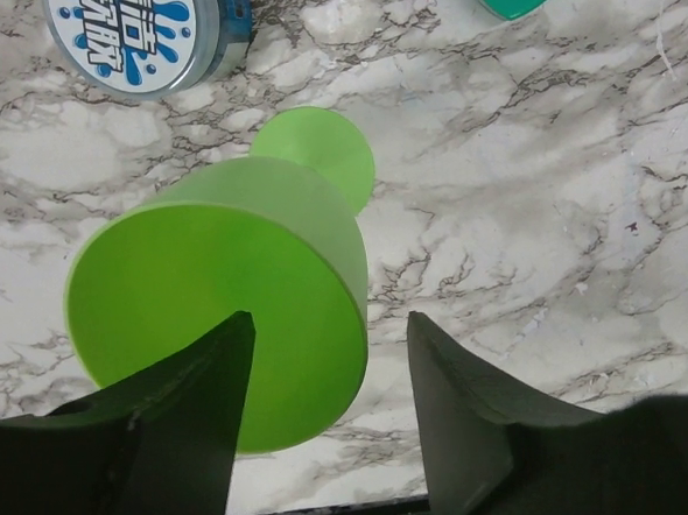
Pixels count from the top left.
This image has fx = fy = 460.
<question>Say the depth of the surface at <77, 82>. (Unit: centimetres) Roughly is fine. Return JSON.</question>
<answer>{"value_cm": 26}</answer>
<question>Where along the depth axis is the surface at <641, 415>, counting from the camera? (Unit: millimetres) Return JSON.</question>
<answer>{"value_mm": 36}</answer>
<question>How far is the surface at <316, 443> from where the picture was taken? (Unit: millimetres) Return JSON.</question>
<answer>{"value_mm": 374}</answer>
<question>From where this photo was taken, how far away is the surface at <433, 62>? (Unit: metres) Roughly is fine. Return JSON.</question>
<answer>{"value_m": 0.24}</answer>
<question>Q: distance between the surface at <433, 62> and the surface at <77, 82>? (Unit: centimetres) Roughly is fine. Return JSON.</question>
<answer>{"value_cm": 20}</answer>
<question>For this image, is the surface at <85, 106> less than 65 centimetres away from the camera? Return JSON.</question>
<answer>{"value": true}</answer>
